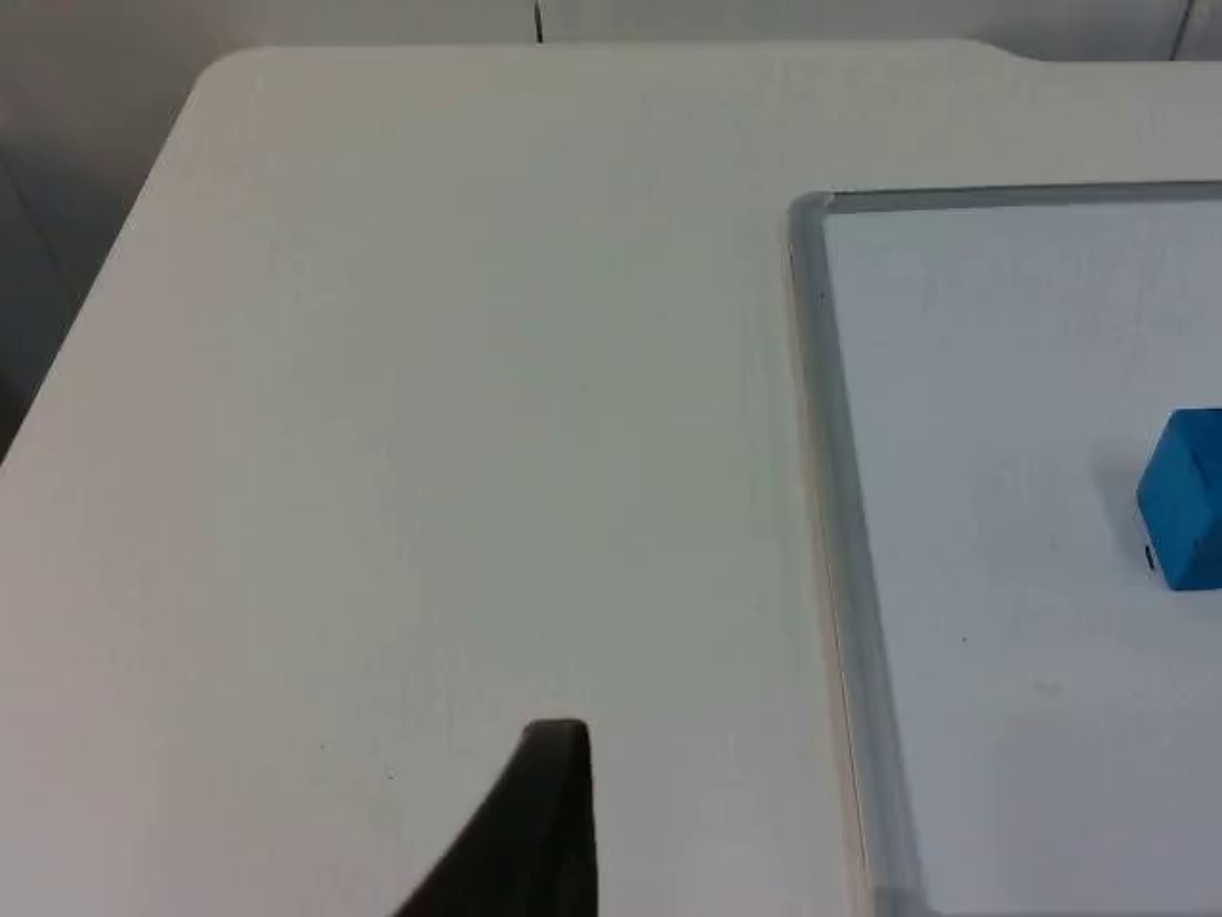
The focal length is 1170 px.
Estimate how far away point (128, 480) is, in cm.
50.5
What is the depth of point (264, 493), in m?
0.50
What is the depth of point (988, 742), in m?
0.41
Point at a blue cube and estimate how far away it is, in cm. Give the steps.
Position in the image: (1186, 497)
Edges: (1179, 409), (1179, 591)
Span in pixels = 591 - 409 = 182 px
Real span ~ 6.9 cm
Depth = focal length * real span / span in pixels = 1170 * 6.9 / 182 = 44.4 cm
